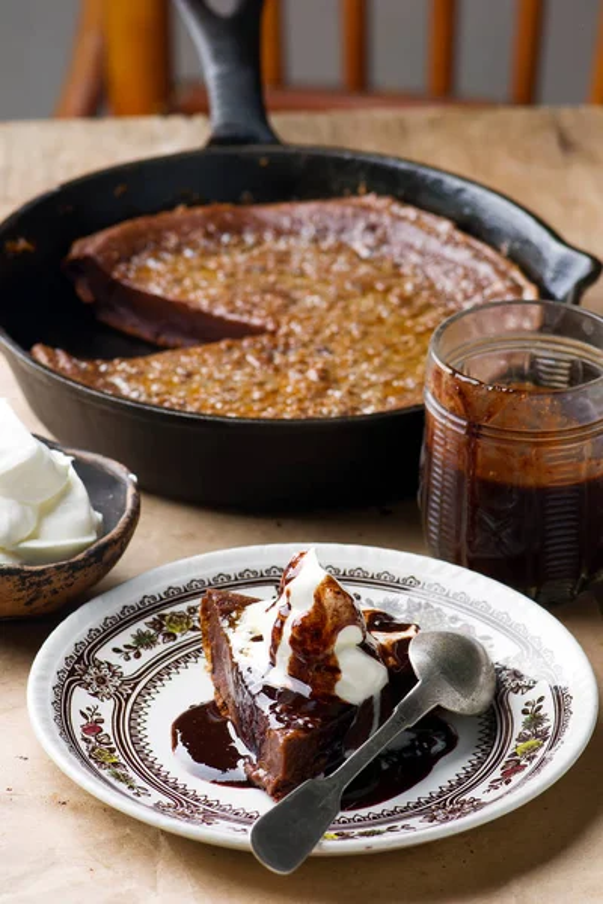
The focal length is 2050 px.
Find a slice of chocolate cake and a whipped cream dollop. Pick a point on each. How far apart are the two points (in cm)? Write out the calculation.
Slice of chocolate cake: at (303, 674), depth ≈ 65.2 cm
Whipped cream dollop: at (312, 636), depth ≈ 65.2 cm
Offset in the image plane ≈ 1.2 cm
Depth offset = 65.2 - 65.2 = 0.0 cm
Straight-line distance = √(offset in the image plane² + depth offset²) = √(1.2² + 0.0²) = 1.2 cm
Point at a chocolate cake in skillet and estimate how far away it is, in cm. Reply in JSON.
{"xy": [281, 303], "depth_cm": 96.9}
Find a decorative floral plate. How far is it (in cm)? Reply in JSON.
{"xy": [165, 675], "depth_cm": 70.4}
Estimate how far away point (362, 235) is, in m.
1.039
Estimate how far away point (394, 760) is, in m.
0.659
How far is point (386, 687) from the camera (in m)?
0.663
